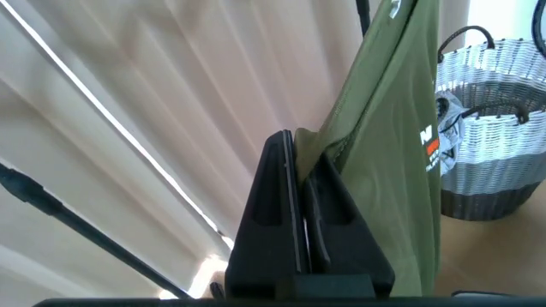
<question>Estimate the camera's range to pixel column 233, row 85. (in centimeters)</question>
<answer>Approximately 80 centimeters.</answer>
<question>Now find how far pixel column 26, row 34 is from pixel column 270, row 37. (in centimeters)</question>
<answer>Roughly 54 centimeters in a straight line.</answer>
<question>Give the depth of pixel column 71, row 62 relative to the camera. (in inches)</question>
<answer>The camera is 22 inches from pixel column 71, row 62.</answer>
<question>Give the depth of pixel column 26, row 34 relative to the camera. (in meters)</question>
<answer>Estimated at 0.52 meters.</answer>
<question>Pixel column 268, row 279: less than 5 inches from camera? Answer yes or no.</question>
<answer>Yes</answer>
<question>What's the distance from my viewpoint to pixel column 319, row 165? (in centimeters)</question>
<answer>I'd estimate 11 centimeters.</answer>
